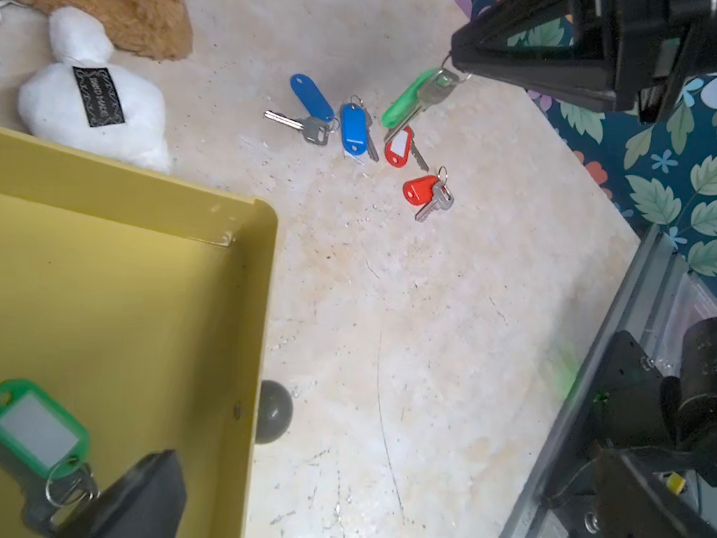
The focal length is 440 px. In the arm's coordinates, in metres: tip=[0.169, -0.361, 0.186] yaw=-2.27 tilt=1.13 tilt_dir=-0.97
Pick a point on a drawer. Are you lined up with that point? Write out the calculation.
Drawer: at (71, 183)
Going straight down, the gripper lands at: (251, 506)
Offset right in the picture ≈ -0.108 m
Offset up in the picture ≈ 0.129 m
Picture right, in the arm's axes = (cos(yaw), sin(yaw)) = (cos(-2.27), sin(-2.27)) = (-0.644, -0.765)
Picture up, in the arm's axes = (-sin(yaw), cos(yaw)) = (0.765, -0.644)
Move = offset right × picture right + offset up × picture up = -0.108 × (-0.644, -0.765) + 0.129 × (0.765, -0.644) = (0.168, 0.000) m
Target = tip + move = (0.169, -0.361) + (0.168, 0.000) = (0.337, -0.361) m
Distance to move = √(0.168² + 0.000²) = 0.168 m
Lined up (within 0.02 m)? 0.168 ≥ 0.02, so no
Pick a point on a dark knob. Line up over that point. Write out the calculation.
Dark knob: at (273, 408)
Going straight down, the gripper lands at: (251, 506)
Offset right in the picture ≈ 0.008 m
Offset up in the picture ≈ 0.040 m
Picture right, in the arm's axes = (cos(yaw), sin(yaw)) = (cos(-2.27), sin(-2.27)) = (-0.644, -0.765)
Picture up, in the arm's axes = (-sin(yaw), cos(yaw)) = (0.765, -0.644)
Move = offset right × picture right + offset up × picture up = 0.008 × (-0.644, -0.765) + 0.040 × (0.765, -0.644) = (0.025, -0.032) m
Target = tip + move = (0.169, -0.361) + (0.025, -0.032) = (0.194, -0.393) m
Distance to move = √(0.025² + (-0.032)²) = 0.041 m
Lined up already (within 0.02 m)? 0.041 ≥ 0.02, so no
